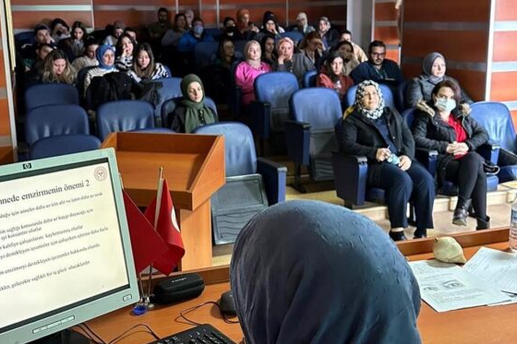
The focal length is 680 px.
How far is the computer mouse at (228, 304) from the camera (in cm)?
172.0
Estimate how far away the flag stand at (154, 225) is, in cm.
182.7
